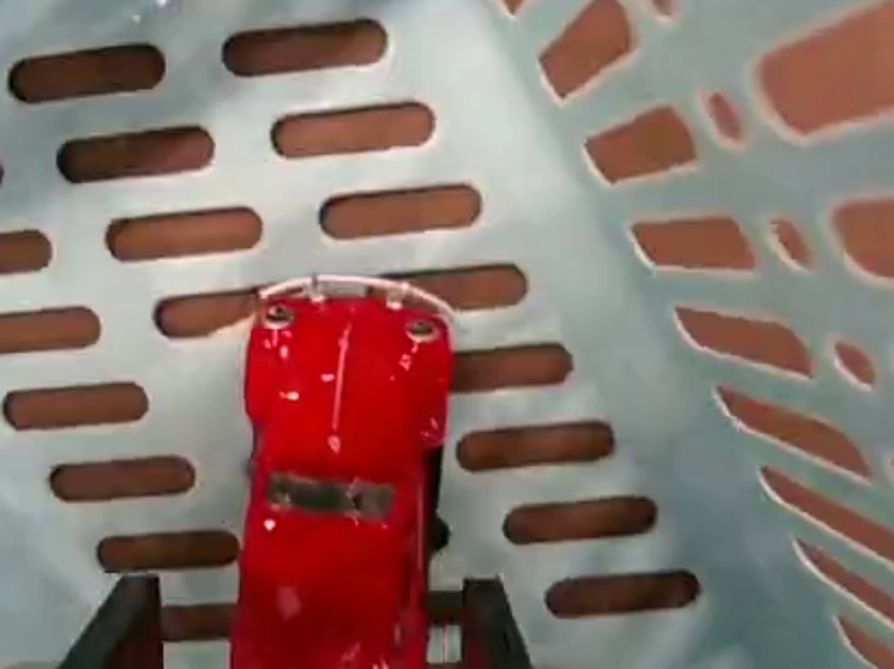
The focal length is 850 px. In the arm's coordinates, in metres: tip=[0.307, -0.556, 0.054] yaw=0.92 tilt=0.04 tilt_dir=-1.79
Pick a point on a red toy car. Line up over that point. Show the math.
Red toy car: at (336, 517)
Spot straight below the gripper: (320, 588)
Gap right in the picture ~ 0.003 m
Gap up in the picture ~ 0.014 m
Picture right, in the arm's axes = (cos(yaw), sin(yaw)) = (cos(0.92), sin(0.92)) = (0.606, 0.796)
Picture up, in the arm's axes = (-sin(yaw), cos(yaw)) = (-0.796, 0.606)
Move = gap right * picture right + gap up * picture up = 0.003 * (0.606, 0.796) + 0.014 * (-0.796, 0.606) = (-0.009, 0.011) m
Target = tip + move = (0.307, -0.556) + (-0.009, 0.011) = (0.298, -0.545) m
Length of the move = sqrt((-0.009)**2 + 0.011**2) = 0.014 m
Lined up before the move (within 0.02 m)? 0.014 < 0.02, so yes
